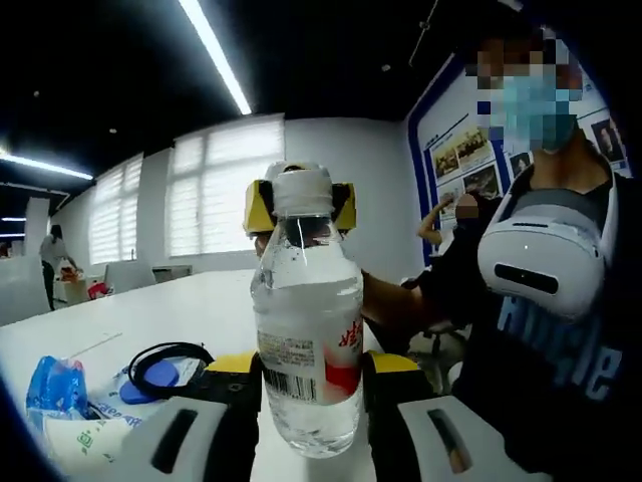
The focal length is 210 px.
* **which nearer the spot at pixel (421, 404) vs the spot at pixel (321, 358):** the spot at pixel (421, 404)
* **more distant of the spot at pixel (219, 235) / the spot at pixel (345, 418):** the spot at pixel (219, 235)
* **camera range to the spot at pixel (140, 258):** 2.21 m
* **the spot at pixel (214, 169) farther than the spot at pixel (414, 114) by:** 0.34 m
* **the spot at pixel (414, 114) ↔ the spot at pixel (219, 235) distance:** 2.68 m
